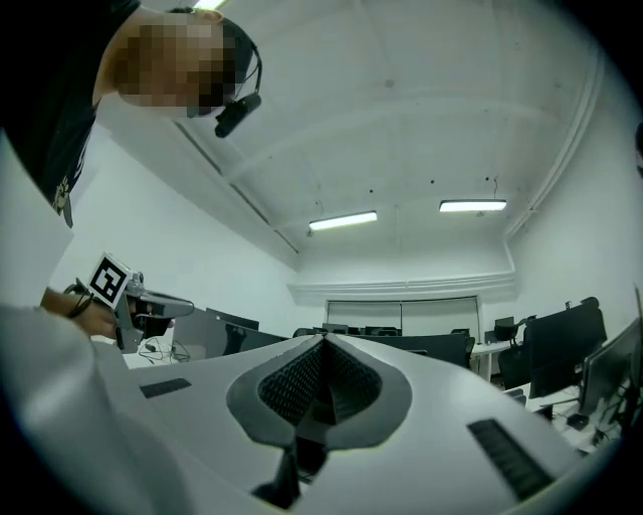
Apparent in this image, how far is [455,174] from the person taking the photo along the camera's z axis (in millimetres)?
1899

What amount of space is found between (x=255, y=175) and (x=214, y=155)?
877 millimetres

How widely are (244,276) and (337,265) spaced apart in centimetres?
222.4

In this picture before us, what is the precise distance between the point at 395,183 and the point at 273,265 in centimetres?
305.4

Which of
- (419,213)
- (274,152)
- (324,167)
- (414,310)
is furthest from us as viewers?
(414,310)

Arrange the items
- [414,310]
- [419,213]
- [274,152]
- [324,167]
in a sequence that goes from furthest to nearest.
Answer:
[414,310] → [419,213] → [324,167] → [274,152]

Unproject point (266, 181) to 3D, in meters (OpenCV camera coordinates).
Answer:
(-1.115, -1.499, 2.670)

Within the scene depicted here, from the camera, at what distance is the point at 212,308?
6.466 feet

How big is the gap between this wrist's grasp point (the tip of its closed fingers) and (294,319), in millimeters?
4199

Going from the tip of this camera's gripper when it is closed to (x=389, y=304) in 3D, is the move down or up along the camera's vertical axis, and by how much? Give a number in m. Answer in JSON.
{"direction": "down", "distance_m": 1.068}

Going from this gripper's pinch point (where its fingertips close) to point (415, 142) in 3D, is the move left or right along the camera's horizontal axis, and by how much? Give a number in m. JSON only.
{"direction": "right", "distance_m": 1.323}

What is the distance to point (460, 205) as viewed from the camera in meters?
1.77

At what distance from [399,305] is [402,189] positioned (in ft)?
8.48

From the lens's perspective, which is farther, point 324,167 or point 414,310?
point 414,310

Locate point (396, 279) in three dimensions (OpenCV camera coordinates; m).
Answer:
(1.605, 0.456, 3.178)

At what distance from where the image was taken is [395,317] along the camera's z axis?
10.852 feet

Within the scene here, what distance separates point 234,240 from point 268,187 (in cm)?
124.6

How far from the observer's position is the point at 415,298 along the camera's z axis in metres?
3.07

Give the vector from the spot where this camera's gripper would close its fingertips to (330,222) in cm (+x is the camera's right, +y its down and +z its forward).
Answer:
(11.1, -68.2, 251.8)

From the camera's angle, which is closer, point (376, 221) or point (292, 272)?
point (376, 221)

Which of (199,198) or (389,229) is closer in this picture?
(199,198)

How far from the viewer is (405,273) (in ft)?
10.27

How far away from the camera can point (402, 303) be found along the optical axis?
11.006 feet

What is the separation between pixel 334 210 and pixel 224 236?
2.22 metres

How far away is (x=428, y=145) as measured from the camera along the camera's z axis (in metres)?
1.66

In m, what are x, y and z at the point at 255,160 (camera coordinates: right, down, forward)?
(-1.100, -1.580, 2.077)

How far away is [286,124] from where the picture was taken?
1.70 metres
